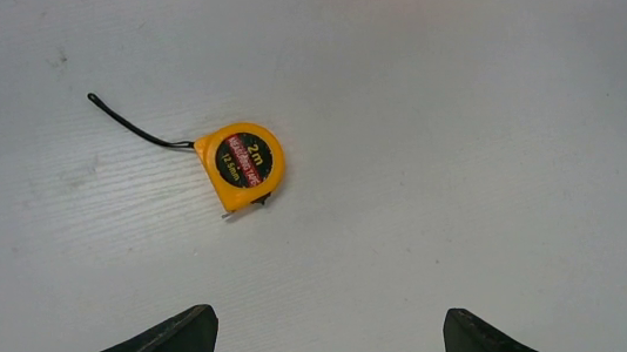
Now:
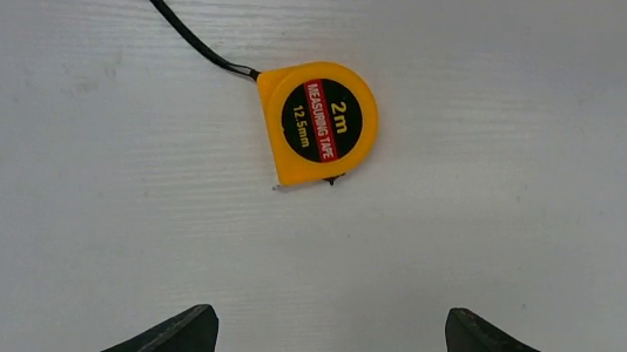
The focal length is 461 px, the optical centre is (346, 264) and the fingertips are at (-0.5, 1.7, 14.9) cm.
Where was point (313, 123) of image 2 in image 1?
[238, 162]
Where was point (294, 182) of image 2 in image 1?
[235, 207]
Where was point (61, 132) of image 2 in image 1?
[61, 219]
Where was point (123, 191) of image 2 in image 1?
[112, 250]
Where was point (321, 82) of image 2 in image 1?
[237, 135]
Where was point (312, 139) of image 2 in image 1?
[241, 173]
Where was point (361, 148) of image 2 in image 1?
[276, 172]
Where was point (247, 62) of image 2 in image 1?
[184, 140]
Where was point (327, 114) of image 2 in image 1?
[246, 155]
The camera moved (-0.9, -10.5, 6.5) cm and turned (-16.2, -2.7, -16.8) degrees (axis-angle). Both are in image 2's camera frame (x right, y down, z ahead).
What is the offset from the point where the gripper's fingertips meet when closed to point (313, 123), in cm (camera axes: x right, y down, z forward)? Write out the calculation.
Same point in image 1: (238, 162)
Lens distortion: small
Without the rotation = (238, 162) rotated by (16.2, 2.7, 16.8) degrees = (307, -13)
Disparity in y = -13 − 123 = -136 px
Pixels from centre = -13 − 264 = -277 px
Depth = (focal length × move down − pixels from centre × move ahead) / disparity = (461 × (-10.5) − (-277) × 6.5) / (-136) = (-4840.5 − (-1800.5)) / (-136) = -3040 / (-136) = 22.4 cm
Right of the camera = (x − centre x) × depth / focal length = (313 − 346) × 22.4 / 461 = -1.6 cm
Down from the camera = (y − centre y) × depth / focal length = (123 − 264) × 22.4 / 461 = -6.9 cm
From the fingertips = (right, down, depth) − fingertips = (-1.6, -6.9, 22.4) − (-0.5, 1.7, 14.9) = (-1.1, -8.6, 7.5) cm
Between the fingers? no
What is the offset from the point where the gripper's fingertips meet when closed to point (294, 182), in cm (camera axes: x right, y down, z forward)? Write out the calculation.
Same point in image 1: (235, 207)
Lens distortion: small
Without the rotation = (235, 207) rotated by (16.2, 2.7, 16.8) degrees = (292, 39)
Disparity in y = 39 − 182 = -143 px
Pixels from centre = 39 − 264 = -225 px
Depth = (focal length × move down − pixels from centre × move ahead) / disparity = (461 × (-10.5) − (-225) × 6.5) / (-143) = (-4840.5 − (-1462.5)) / (-143) = -3378 / (-143) = 23.6 cm
Right of the camera = (x − centre x) × depth / focal length = (294 − 346) × 23.6 / 461 = -2.7 cm
Down from the camera = (y − centre y) × depth / focal length = (182 − 264) × 23.6 / 461 = -4.2 cm
From the fingertips = (right, down, depth) − fingertips = (-2.7, -4.2, 23.6) − (-0.5, 1.7, 14.9) = (-2.2, -5.9, 8.7) cm
Between the fingers? no
